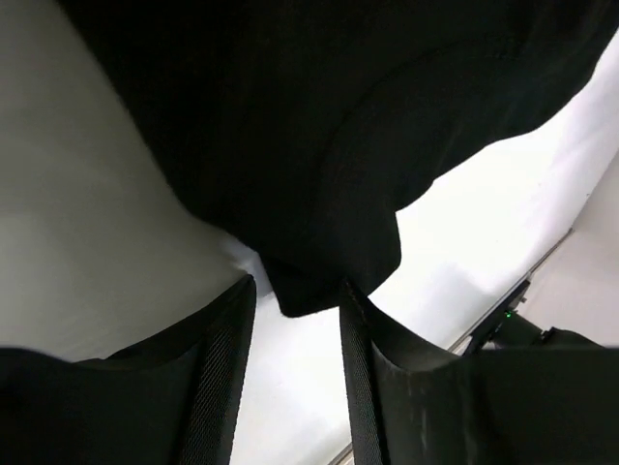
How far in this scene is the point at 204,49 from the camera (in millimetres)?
87

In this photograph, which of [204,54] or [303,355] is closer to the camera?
[204,54]

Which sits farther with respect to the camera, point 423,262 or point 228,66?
point 423,262

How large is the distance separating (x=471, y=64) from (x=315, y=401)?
233 millimetres

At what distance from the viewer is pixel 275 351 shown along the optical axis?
194 millimetres

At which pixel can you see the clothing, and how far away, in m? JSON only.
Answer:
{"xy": [309, 145], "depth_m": 0.123}

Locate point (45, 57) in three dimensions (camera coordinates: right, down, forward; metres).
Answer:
(-0.051, -0.035, 0.073)

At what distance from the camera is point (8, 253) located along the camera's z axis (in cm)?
8.7

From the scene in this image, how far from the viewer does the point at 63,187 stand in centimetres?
8.7

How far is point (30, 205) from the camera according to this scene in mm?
85

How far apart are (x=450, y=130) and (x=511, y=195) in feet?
0.638

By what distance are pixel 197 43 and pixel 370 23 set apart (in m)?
0.059

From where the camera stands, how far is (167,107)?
9.0cm

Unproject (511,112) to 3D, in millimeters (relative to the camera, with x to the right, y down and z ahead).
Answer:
(114, -70, 214)

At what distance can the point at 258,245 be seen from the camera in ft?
0.425

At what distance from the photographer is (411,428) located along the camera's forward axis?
5.1 centimetres

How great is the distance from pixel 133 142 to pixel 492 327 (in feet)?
2.080
